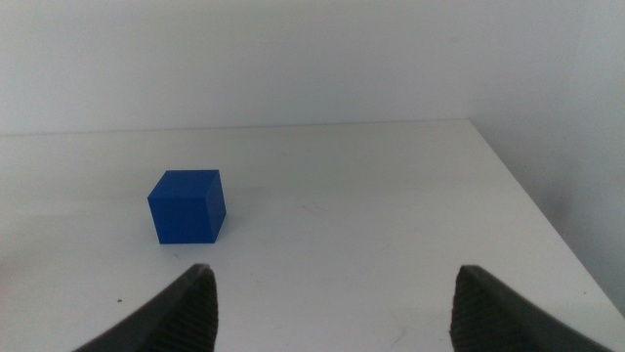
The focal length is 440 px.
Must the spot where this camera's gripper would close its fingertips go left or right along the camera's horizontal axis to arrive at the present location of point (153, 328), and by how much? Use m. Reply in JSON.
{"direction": "left", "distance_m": 0.036}

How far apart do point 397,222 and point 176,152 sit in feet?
1.030

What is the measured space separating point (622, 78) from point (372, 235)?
35.9 cm

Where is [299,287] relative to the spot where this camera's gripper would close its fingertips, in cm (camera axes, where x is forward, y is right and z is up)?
(24.0, -1.8, -6.0)

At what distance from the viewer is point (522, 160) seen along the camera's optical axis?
67.6cm

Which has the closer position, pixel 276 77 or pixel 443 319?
pixel 443 319

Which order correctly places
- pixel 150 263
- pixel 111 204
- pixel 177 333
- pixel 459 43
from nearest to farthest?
pixel 177 333 → pixel 150 263 → pixel 111 204 → pixel 459 43

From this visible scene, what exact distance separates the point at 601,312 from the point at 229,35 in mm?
510

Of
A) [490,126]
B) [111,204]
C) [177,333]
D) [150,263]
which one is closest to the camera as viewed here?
[177,333]

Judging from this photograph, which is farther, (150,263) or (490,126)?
(490,126)

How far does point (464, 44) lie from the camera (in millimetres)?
596

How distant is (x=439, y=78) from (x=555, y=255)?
314 millimetres

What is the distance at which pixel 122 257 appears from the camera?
400 millimetres

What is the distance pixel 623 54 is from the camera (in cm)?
50.9

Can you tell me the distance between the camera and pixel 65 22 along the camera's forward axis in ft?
1.934

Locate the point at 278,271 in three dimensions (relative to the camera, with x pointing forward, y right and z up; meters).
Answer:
(0.376, -0.029, -0.082)

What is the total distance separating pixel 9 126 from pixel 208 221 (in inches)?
17.95

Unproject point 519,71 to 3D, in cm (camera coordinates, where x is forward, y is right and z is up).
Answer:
(61.2, 28.4, 14.2)

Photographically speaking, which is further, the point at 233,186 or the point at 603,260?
the point at 603,260

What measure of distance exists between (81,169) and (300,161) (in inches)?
10.62

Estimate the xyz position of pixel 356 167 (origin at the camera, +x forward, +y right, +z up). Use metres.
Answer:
(0.529, 0.053, 0.009)

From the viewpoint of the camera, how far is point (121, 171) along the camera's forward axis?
54.2 centimetres

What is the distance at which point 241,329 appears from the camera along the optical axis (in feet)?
1.066

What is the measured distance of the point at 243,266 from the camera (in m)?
0.384

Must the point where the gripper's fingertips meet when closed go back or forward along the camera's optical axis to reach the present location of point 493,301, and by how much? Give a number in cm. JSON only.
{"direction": "back", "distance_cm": 2.4}

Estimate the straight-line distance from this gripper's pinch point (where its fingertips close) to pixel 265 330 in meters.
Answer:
0.224

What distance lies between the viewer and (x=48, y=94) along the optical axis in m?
0.635
